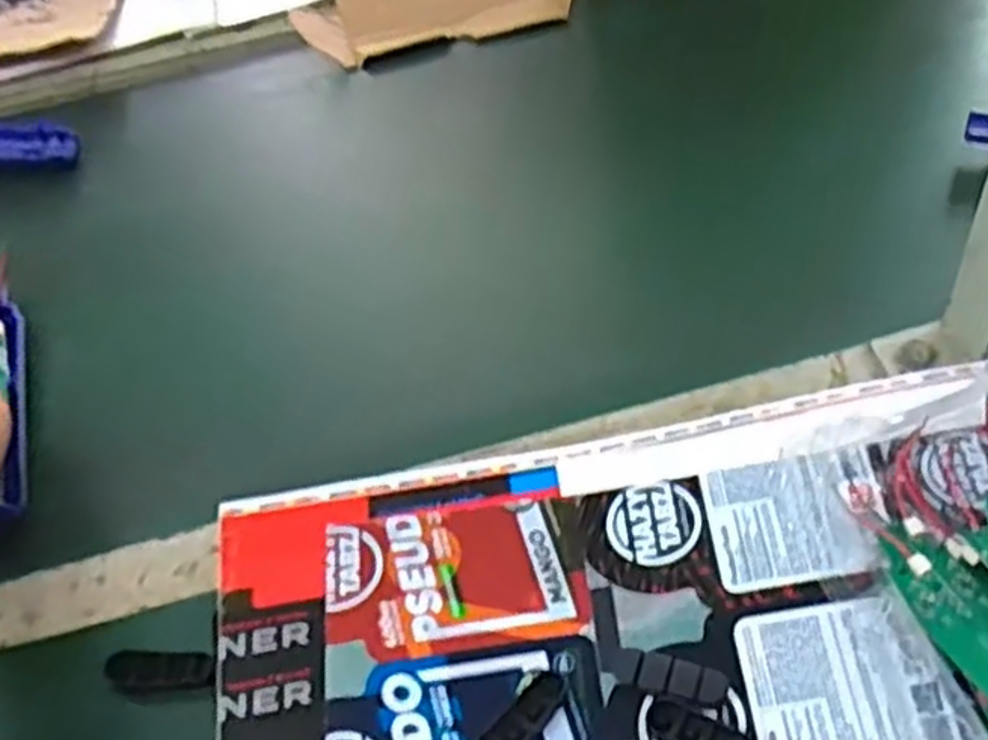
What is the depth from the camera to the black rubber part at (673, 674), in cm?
39.8
